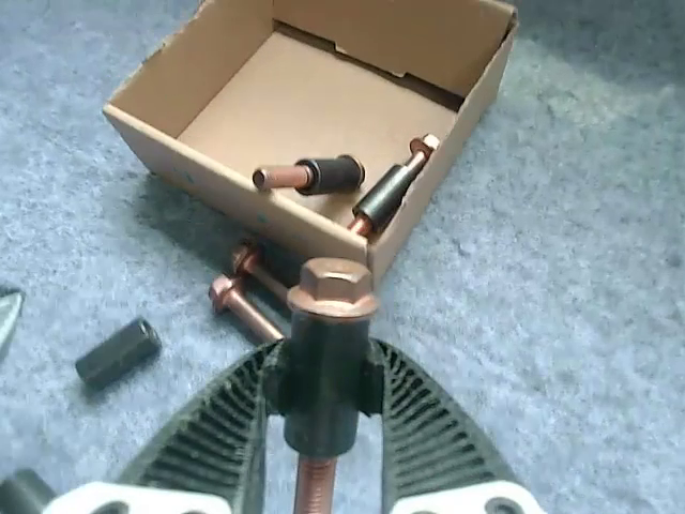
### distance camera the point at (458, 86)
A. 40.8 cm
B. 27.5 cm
B. 27.5 cm

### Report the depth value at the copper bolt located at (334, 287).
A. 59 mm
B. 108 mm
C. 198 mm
B. 108 mm

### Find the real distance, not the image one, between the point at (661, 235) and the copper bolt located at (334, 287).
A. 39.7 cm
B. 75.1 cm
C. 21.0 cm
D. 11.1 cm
C. 21.0 cm

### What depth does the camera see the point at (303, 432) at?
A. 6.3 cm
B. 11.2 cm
B. 11.2 cm

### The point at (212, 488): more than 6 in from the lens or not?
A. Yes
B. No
B. No

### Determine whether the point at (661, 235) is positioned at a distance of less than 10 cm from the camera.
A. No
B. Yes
A. No

